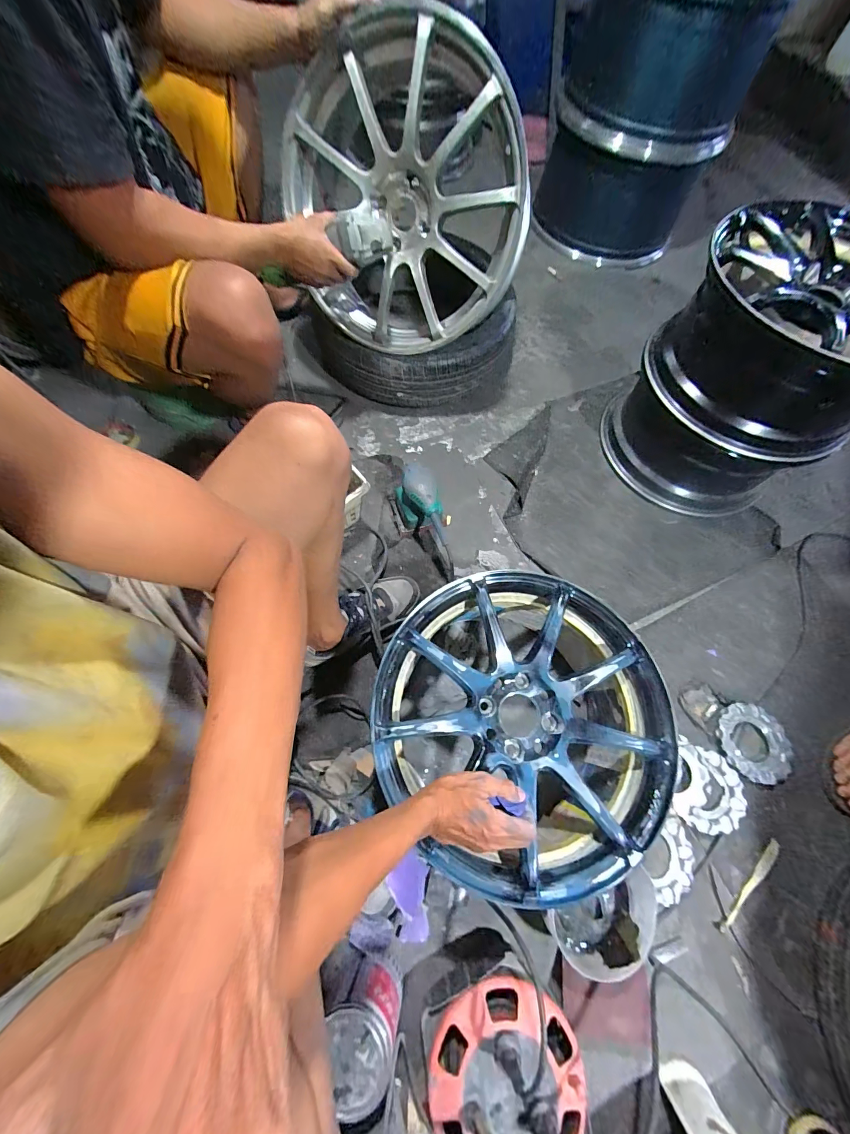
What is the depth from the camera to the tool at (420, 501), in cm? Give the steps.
Edges: (409, 464), (426, 526)
Actual size across the view ~ 13.8 cm
Size in the image = sqrt((426 - 409)**2 + (526 - 464)**2) = 64 px
Focal length ~ 380 px
Depth = focal length * actual size / size in the image = 380 * 13.8 / 64 = 81.9 cm
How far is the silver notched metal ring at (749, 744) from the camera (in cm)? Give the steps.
Edges: (755, 704), (755, 785)
Actual size across the view ~ 15.4 cm
Size in the image = 785 - 704 = 81 px
Depth = focal length * actual size / size in the image = 380 * 15.4 / 81 = 72.2 cm
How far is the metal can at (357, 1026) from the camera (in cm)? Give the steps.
Edges: (350, 943), (366, 1133)
Actual size across the view ~ 26.5 cm
Size in the image = sqrt((366 - 350)**2 + (1133 - 943)**2) = 191 px
Depth = focal length * actual size / size in the image = 380 * 26.5 / 191 = 52.7 cm
